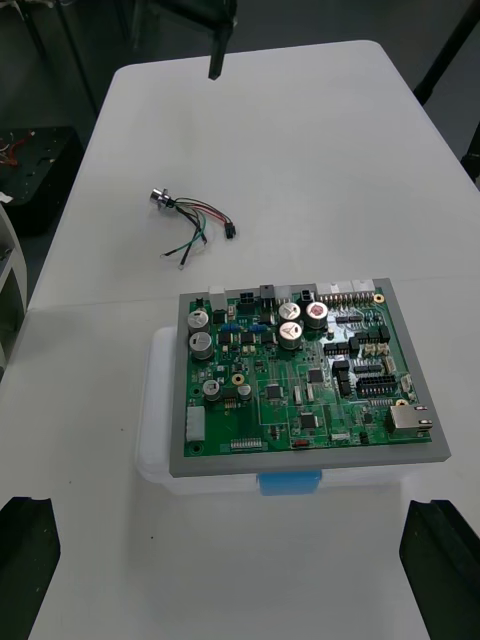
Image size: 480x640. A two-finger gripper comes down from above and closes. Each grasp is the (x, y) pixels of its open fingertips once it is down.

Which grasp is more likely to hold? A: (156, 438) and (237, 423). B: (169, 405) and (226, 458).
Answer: A

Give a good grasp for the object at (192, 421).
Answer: [[173, 427], [219, 423]]

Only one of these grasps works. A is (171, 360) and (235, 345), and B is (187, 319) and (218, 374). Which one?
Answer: A

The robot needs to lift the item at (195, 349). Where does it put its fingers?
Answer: [[179, 357], [225, 343]]

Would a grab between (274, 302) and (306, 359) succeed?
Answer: Yes

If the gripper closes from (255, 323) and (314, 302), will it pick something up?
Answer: No

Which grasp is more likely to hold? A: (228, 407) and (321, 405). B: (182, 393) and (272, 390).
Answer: B

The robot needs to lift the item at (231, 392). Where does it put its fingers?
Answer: [[178, 392], [277, 393]]

